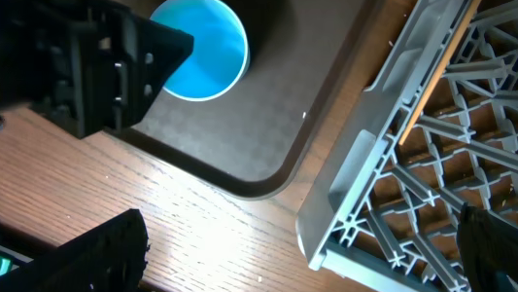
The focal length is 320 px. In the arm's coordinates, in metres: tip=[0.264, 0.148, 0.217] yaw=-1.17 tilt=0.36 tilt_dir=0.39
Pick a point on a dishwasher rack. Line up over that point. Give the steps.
Dishwasher rack: at (473, 141)
Spot straight below the gripper: (295, 140)
Offset right in the picture ~ 0.171 m
Offset up in the picture ~ 0.001 m
Picture right, in the arm's axes = (cos(yaw), sin(yaw)) = (cos(-1.17), sin(-1.17)) = (0.390, -0.921)
Picture up, in the arm's axes = (-sin(yaw), cos(yaw)) = (0.921, 0.390)
Move = offset right * picture right + offset up * picture up = 0.171 * (0.390, -0.921) + 0.001 * (0.921, 0.390) = (0.068, -0.157) m
New position = tip + move = (0.264, 0.148) + (0.068, -0.157) = (0.332, -0.009) m
Distance to move = sqrt(0.068**2 + (-0.157)**2) = 0.171 m
Already lined up (within 0.02 m)? 0.171 >= 0.02, so no
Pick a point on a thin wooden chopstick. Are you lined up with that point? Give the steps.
Thin wooden chopstick: at (446, 58)
Spot straight below the gripper: (295, 140)
Offset right in the picture ~ 0.107 m
Offset up in the picture ~ 0.070 m
Picture right, in the arm's axes = (cos(yaw), sin(yaw)) = (cos(-1.17), sin(-1.17)) = (0.390, -0.921)
Picture up, in the arm's axes = (-sin(yaw), cos(yaw)) = (0.921, 0.390)
Move = offset right * picture right + offset up * picture up = 0.107 * (0.390, -0.921) + 0.070 * (0.921, 0.390) = (0.106, -0.071) m
New position = tip + move = (0.264, 0.148) + (0.106, -0.071) = (0.370, 0.077) m
Distance to move = sqrt(0.106**2 + (-0.071)**2) = 0.128 m
Lined up (within 0.02 m)? 0.128 >= 0.02, so no
